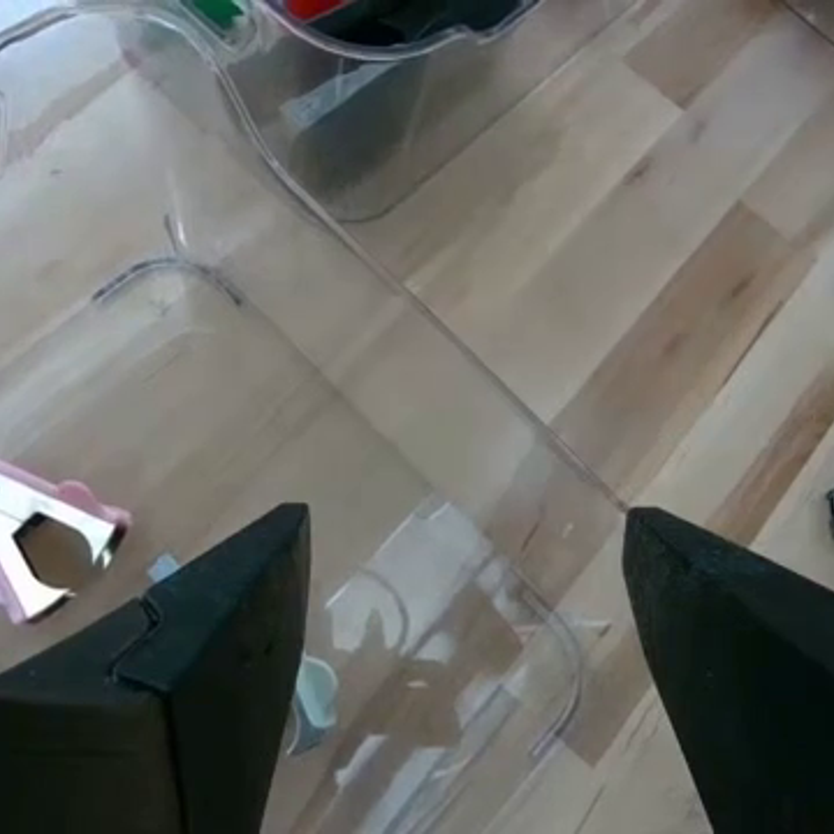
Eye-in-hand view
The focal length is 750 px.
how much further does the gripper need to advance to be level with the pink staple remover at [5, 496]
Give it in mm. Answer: Along the gripper's pointing direction, the pink staple remover at [5, 496] lies ahead of the fingertips by 125 millimeters.
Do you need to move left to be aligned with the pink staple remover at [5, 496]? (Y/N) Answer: Y.
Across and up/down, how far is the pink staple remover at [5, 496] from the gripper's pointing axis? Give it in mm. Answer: The in-plane displacement from the gripper axis to the pink staple remover at [5, 496] amounts to 141 millimeters to the left and 51 millimeters down.
